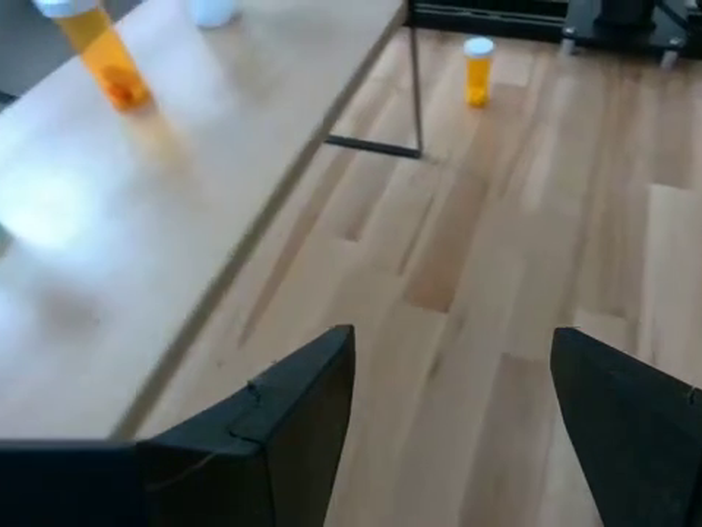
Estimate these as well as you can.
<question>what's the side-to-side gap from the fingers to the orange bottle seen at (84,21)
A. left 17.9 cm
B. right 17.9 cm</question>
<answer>A.</answer>
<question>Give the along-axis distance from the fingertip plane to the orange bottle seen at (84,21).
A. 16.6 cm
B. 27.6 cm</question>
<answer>A.</answer>
